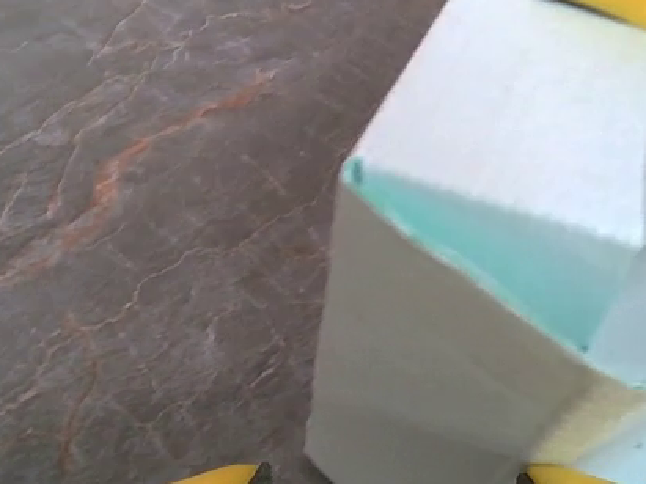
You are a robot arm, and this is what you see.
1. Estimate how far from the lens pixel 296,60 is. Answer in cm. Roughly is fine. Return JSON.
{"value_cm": 26}
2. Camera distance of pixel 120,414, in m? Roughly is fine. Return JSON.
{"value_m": 0.16}
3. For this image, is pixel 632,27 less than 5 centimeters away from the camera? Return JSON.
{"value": false}
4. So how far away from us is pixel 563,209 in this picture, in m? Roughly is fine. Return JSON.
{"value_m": 0.08}
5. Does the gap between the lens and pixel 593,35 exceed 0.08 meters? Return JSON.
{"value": true}
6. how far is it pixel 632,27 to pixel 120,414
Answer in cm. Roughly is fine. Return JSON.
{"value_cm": 15}
